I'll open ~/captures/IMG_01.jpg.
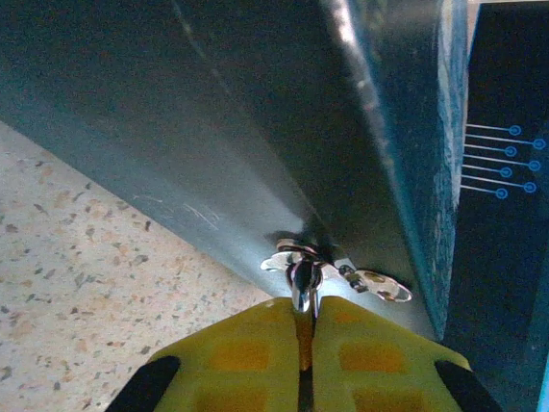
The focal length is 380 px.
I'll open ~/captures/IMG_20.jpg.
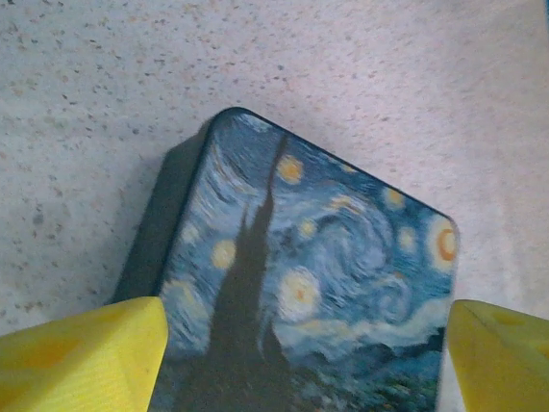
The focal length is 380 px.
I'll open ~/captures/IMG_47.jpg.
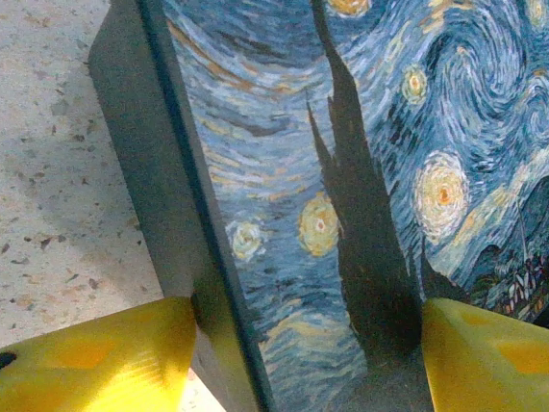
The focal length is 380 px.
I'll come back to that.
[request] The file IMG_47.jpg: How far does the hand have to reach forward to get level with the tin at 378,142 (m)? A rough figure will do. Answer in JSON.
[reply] {"answer_m": 0.01}
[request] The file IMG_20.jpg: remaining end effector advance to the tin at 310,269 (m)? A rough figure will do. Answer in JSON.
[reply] {"answer_m": 0.07}
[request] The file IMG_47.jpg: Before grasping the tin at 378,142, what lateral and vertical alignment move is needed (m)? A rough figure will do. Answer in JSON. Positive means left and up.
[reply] {"left_m": -0.02, "up_m": 0.04}
